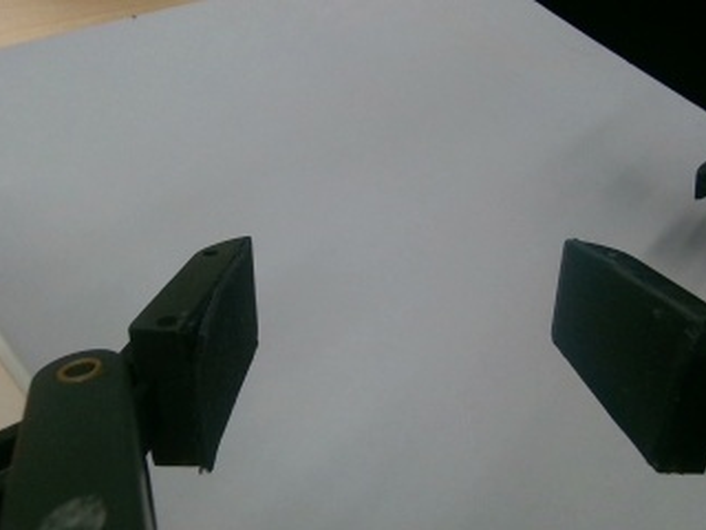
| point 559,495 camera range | 22.1 cm |
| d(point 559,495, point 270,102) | 28.7 cm |
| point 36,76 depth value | 29.4 cm |
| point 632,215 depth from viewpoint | 35.0 cm |
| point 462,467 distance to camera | 21.9 cm |
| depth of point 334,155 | 31.4 cm |
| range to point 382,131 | 33.9 cm |
